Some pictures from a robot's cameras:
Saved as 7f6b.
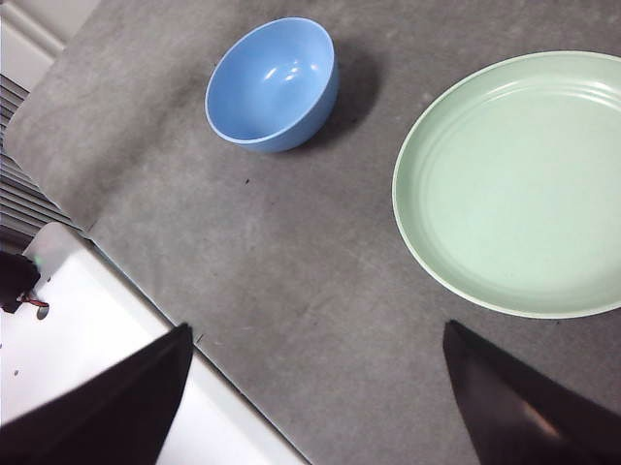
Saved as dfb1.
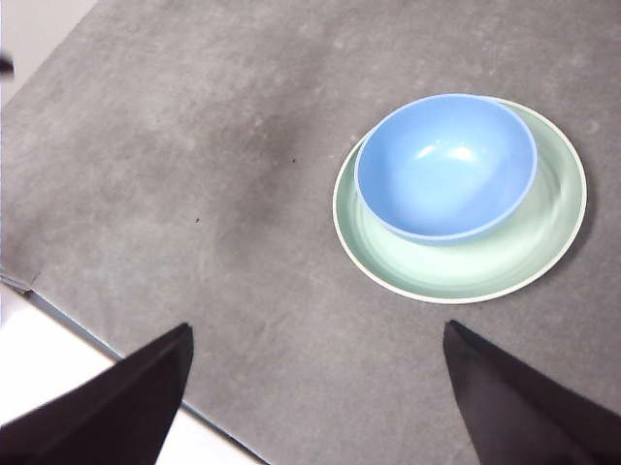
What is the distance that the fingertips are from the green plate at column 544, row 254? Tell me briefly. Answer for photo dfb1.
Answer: roughly 26.3 cm
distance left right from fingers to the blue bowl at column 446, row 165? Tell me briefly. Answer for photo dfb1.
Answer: About 11.7 cm to the right, I think.
